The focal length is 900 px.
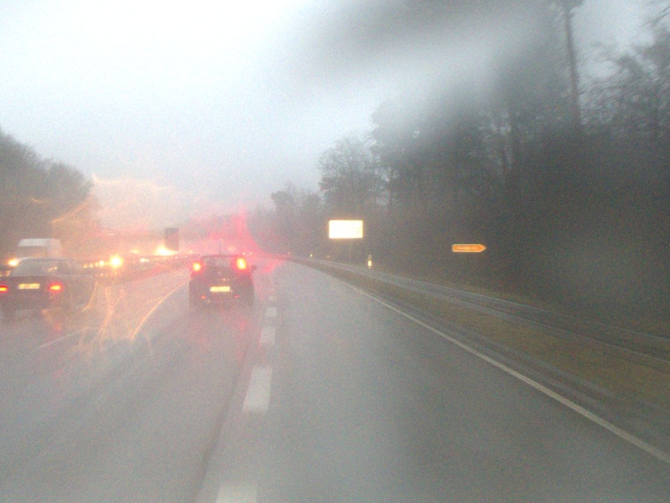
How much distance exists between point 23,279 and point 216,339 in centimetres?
493

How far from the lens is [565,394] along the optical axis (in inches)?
395

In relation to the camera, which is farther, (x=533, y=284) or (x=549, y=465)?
(x=533, y=284)

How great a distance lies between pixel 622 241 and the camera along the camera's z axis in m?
27.5

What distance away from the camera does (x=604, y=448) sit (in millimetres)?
7272

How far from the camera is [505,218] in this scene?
43.0 metres

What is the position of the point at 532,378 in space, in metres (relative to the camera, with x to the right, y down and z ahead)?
(2.44, 1.49, 11.34)

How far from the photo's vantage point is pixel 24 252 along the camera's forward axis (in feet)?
64.5

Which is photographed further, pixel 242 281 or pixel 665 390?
pixel 242 281

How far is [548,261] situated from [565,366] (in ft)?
66.9

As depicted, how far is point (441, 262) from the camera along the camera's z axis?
143 feet

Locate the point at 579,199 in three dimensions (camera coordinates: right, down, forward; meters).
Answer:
(7.87, -1.59, 29.55)

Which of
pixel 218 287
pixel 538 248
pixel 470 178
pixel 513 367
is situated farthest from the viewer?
pixel 470 178

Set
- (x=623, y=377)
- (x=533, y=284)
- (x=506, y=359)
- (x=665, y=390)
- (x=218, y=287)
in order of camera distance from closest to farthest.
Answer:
(x=665, y=390) < (x=623, y=377) < (x=506, y=359) < (x=218, y=287) < (x=533, y=284)

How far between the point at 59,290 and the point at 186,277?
11.2ft

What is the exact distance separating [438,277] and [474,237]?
2495 millimetres

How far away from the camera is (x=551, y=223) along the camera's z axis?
3220 centimetres

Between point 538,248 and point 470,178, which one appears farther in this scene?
point 470,178

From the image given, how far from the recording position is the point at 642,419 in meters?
9.02

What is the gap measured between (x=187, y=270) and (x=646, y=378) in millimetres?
13359

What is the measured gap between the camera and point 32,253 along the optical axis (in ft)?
64.6

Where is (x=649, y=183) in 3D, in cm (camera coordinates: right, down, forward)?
(937, -194, 2748)

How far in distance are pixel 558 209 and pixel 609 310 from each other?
207 inches
